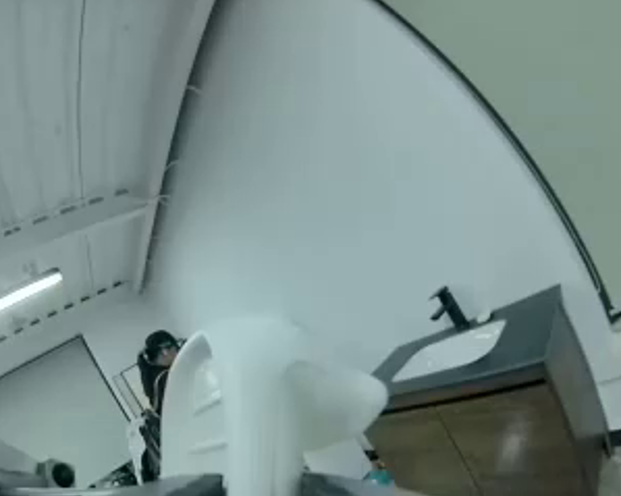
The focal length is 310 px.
Which is the closer of the two, the point at [229, 69] or the point at [73, 376]?
(a) the point at [73, 376]
(b) the point at [229, 69]
Answer:
b
Which is the closer of the two, the point at [100, 204] or the point at [395, 61]?
(a) the point at [395, 61]
(b) the point at [100, 204]
Answer:
a
Which is the closer of the two, the point at [7, 343] or the point at [416, 432]?
(a) the point at [416, 432]
(b) the point at [7, 343]
Answer:
a
The point at [100, 204] to the point at [65, 393], how far?
(a) 2.4 metres
(b) 4.9 metres
(c) 20.2 metres
(d) 10.0 metres
Answer:
a
Calculate the distance from the point at [416, 432] to the point at [395, 61].
(a) 8.7 metres
(b) 1.3 metres
(c) 4.7 metres
(d) 2.5 metres
Answer:
b
